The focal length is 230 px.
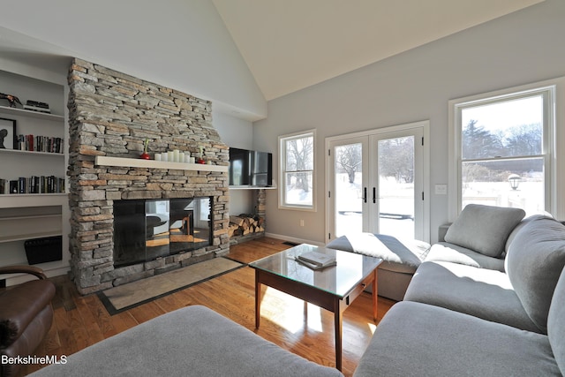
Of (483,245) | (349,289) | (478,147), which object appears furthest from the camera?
(478,147)

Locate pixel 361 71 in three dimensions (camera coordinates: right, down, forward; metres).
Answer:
(1.22, -1.81, 3.56)

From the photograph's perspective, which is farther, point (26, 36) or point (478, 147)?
point (478, 147)

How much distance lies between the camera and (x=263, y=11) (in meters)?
3.39

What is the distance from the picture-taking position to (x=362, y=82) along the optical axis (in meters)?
3.56

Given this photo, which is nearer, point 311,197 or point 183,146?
point 183,146

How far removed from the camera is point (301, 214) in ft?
14.3

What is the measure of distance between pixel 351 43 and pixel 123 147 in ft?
10.9

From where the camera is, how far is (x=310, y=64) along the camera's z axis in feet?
12.5

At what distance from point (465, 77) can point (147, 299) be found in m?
4.30

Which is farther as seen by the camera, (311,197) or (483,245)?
(311,197)

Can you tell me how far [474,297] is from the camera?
1.33m

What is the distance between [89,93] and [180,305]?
2509mm

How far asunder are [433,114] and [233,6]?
3277mm

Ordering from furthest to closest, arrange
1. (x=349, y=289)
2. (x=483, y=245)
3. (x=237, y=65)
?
(x=237, y=65), (x=483, y=245), (x=349, y=289)

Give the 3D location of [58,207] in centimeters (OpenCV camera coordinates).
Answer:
(-302, 25, 312)

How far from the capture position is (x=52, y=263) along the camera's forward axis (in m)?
2.81

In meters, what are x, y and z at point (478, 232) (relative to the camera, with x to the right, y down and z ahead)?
(1.85, 0.42, 2.18)

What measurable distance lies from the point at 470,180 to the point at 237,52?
4.09m

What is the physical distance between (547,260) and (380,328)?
0.82m

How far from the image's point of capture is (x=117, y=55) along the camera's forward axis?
2.70m

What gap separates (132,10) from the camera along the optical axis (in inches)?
110

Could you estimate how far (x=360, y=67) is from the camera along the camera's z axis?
11.7ft
